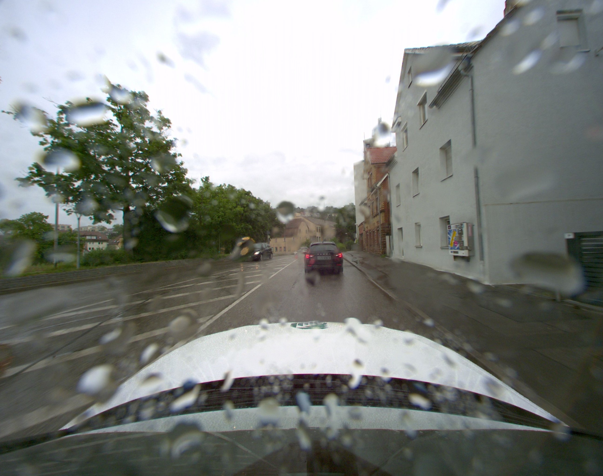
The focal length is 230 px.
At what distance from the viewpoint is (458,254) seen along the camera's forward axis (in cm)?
721

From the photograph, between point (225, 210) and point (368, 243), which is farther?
point (368, 243)

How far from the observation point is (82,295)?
21.6 feet

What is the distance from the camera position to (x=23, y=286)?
4922 mm

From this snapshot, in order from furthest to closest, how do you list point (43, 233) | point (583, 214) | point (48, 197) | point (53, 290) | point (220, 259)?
point (43, 233) > point (220, 259) > point (48, 197) > point (53, 290) > point (583, 214)

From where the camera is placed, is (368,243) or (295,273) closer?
(295,273)

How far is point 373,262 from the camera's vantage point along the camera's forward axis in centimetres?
1305

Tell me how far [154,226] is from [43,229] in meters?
61.9

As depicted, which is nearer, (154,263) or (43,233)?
(154,263)

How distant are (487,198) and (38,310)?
11.7 meters

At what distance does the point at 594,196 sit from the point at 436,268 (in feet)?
15.2

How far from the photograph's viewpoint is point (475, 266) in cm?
683

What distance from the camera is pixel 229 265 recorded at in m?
15.2

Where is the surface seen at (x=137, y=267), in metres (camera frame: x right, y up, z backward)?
(-8.72, -1.59, -11.67)

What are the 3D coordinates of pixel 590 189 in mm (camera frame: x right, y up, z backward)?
(7789, 1281, -6168)

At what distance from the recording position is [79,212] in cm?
1189

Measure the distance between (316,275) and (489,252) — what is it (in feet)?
18.8

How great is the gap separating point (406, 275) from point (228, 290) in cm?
640

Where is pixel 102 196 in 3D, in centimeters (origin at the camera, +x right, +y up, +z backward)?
(-1271, 249, -1407)

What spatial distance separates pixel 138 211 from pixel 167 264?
14.8 ft

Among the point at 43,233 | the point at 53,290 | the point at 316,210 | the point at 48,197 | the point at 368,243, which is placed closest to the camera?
the point at 53,290

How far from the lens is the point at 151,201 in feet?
46.1

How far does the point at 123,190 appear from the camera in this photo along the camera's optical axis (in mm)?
13878
